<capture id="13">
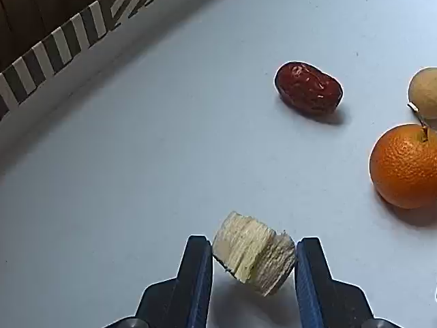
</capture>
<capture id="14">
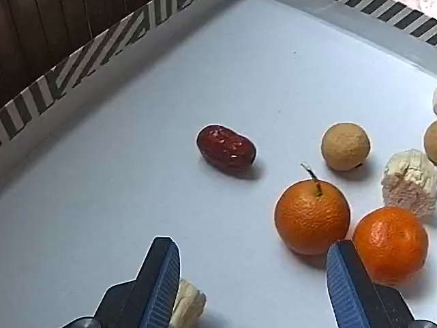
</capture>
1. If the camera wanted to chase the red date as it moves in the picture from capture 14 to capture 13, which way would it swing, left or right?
Right
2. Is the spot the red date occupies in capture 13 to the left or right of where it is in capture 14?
Right
